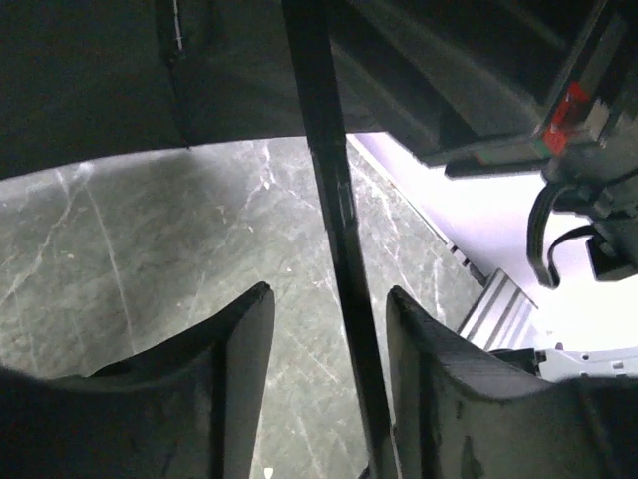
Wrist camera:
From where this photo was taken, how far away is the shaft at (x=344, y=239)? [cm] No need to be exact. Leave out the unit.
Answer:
12
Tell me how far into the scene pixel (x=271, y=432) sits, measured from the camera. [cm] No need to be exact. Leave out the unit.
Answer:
42
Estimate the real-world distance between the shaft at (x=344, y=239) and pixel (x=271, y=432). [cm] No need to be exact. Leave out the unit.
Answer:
35
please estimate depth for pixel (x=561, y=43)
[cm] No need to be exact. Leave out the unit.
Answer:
11
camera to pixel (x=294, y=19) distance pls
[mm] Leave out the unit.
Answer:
113
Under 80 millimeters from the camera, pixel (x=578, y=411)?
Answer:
yes
